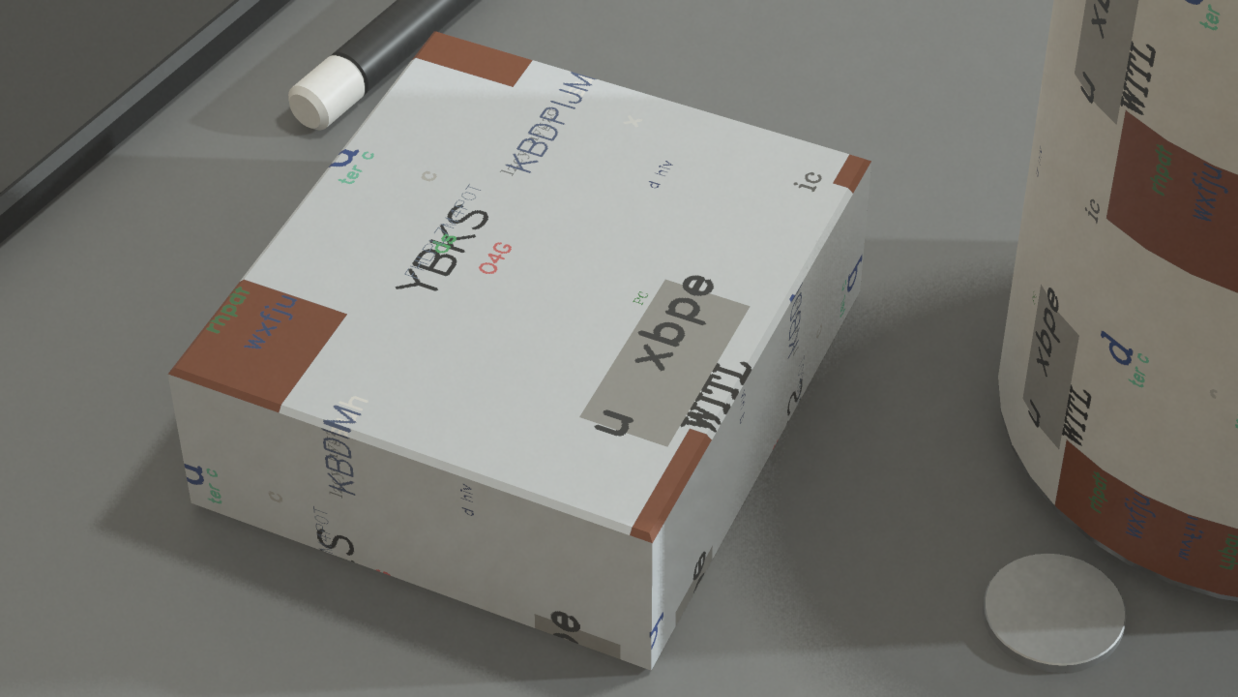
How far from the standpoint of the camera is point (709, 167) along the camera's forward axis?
384 millimetres

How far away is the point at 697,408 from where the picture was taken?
1.155ft

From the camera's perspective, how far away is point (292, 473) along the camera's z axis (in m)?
0.361

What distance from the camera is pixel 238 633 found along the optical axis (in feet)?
1.188

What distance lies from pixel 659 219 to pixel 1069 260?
2.46 inches

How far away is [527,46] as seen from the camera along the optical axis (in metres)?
0.446

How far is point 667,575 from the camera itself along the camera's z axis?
349 mm

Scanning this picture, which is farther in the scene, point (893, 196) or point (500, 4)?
point (500, 4)

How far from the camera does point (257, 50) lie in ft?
1.463

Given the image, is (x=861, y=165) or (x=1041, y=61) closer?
(x=861, y=165)

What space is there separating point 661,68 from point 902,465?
0.093 m

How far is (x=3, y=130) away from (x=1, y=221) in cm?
1.8

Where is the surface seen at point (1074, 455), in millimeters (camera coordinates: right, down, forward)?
(61, 14, 361)

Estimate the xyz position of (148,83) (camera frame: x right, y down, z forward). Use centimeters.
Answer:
(-7.6, -4.2, 42.9)

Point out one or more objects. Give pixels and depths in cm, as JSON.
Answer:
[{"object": "coin", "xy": [1054, 613], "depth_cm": 36.2}]

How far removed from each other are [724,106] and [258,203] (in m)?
0.077

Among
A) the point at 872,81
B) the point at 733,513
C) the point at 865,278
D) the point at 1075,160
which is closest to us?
the point at 1075,160

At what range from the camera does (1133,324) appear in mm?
337
